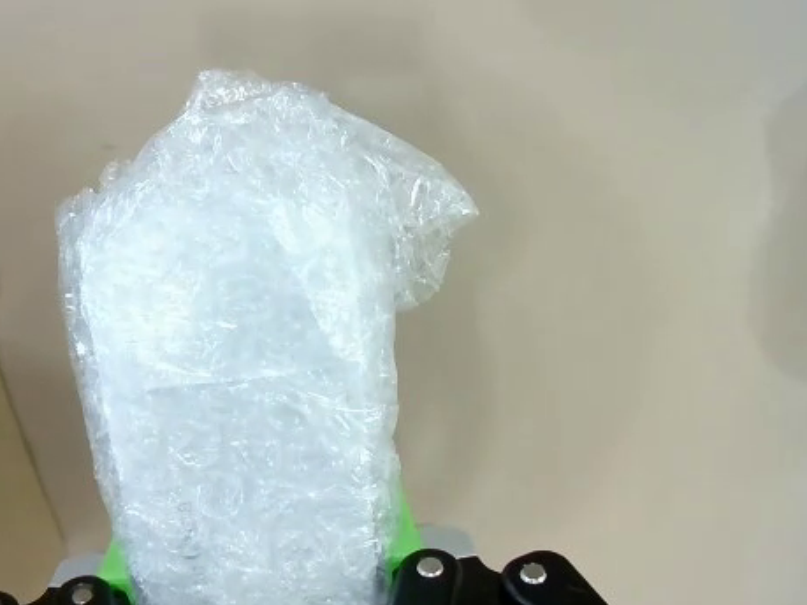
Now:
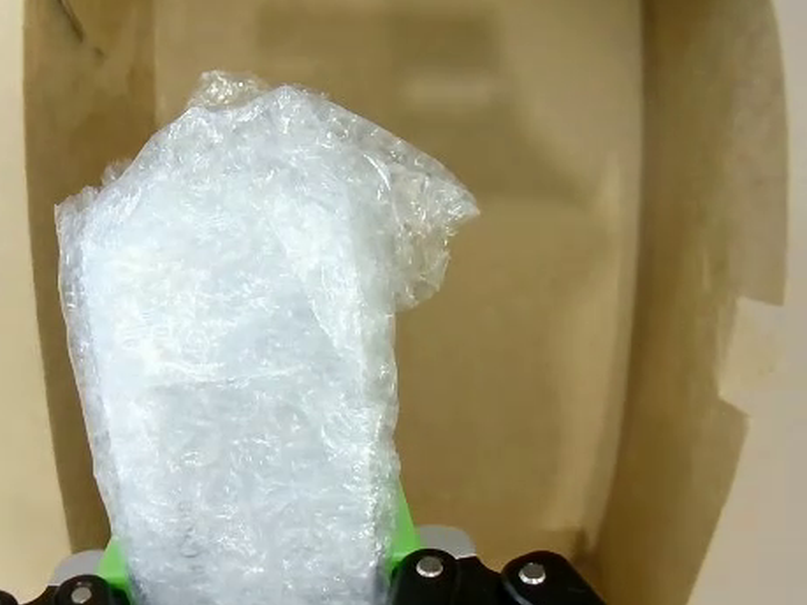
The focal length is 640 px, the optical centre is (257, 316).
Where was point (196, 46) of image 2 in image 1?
out of view
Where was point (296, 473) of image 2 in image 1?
moved
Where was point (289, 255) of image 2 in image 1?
moved
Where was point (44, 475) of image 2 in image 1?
out of view
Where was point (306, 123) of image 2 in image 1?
moved
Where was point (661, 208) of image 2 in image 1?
out of view
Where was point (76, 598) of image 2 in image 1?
on the gripper
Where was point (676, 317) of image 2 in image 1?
out of view
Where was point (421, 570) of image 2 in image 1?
on the gripper
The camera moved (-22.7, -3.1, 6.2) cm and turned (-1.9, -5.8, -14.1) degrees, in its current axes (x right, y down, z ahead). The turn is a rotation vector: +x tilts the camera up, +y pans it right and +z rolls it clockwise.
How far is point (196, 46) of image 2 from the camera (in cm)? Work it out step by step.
In image 1: out of view, so can't triangulate
Depth by eye ≈ 21.5 cm
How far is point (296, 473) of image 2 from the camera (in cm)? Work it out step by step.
In image 1: it moved, so can't triangulate
Depth by eye ≈ 10.2 cm
